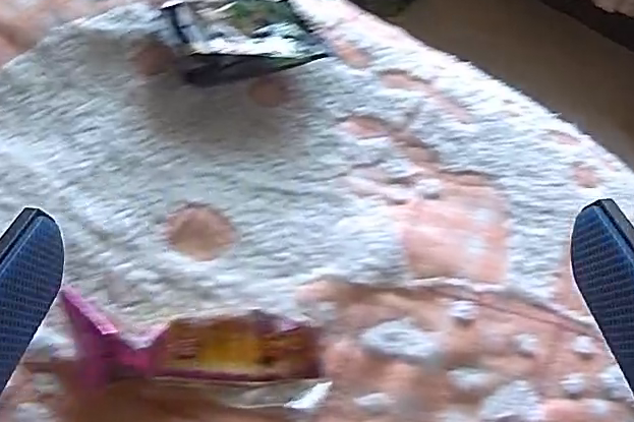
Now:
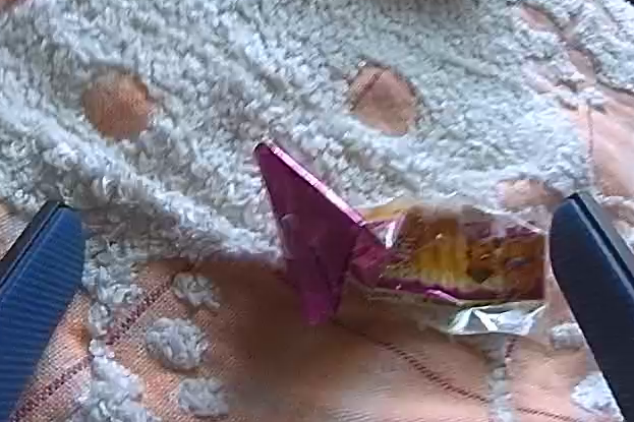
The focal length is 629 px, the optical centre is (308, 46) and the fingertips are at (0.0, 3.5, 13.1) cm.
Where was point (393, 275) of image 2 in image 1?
[176, 367]
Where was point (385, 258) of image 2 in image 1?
[161, 357]
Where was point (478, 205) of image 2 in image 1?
[267, 308]
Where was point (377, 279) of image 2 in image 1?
[160, 372]
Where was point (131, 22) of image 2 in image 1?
out of view
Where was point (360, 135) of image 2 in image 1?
[174, 264]
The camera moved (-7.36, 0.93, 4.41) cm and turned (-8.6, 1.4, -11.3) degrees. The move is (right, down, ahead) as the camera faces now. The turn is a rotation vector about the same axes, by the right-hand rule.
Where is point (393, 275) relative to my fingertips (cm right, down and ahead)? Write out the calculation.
Same point in image 1: (176, 367)
Lens distortion: too large to triangulate
Estimated depth ≈ 12.7 cm
Right of the camera ≈ 1.8 cm
Down from the camera ≈ 4.9 cm
From the fingertips = (right, down, depth) - fingertips = (1.8, 4.9, 12.7) - (0.0, 3.5, 13.1) = (1.8, 1.4, -0.4) cm
Between the fingers? maybe
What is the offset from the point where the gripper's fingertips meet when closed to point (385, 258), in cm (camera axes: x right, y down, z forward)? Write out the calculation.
Same point in image 1: (161, 357)
Lens distortion: too large to triangulate
Estimated depth ≈ 11.8 cm
Right of the camera ≈ 1.5 cm
Down from the camera ≈ 4.2 cm
From the fingertips = (right, down, depth) - fingertips = (1.5, 4.2, 11.8) - (0.0, 3.5, 13.1) = (1.5, 0.7, -1.3) cm
Between the fingers? yes
